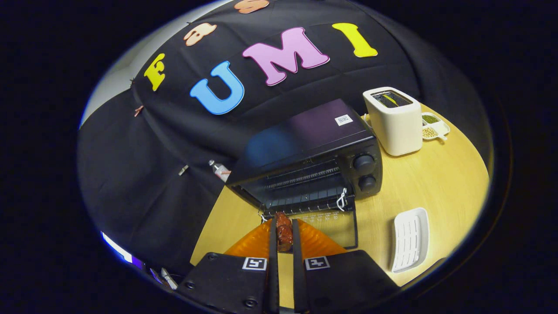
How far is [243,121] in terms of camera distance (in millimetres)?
773

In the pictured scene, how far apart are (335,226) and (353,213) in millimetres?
53

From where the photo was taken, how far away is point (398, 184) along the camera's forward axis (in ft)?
0.82

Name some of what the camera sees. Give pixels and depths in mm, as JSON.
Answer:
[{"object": "orange plate", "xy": [256, 244], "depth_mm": 87}, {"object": "open toaster oven", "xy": [314, 161], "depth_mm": 223}]

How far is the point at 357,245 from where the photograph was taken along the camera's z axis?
20.9 cm

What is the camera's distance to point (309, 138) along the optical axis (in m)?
0.27

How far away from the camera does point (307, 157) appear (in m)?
0.23

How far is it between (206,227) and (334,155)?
677mm

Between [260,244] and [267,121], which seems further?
[267,121]

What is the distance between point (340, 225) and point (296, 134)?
10.12 inches

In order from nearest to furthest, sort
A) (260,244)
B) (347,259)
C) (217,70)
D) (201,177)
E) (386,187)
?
1. (347,259)
2. (260,244)
3. (386,187)
4. (217,70)
5. (201,177)

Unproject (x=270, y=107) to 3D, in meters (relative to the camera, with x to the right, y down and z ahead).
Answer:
(-0.068, -0.336, 0.698)

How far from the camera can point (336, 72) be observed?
20.27 inches

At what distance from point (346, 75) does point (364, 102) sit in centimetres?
18.8

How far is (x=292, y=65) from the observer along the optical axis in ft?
1.71

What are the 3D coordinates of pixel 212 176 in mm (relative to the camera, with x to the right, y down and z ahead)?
(-545, 121, 1008)

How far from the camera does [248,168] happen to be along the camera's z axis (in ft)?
1.01

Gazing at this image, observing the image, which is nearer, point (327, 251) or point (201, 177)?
point (327, 251)
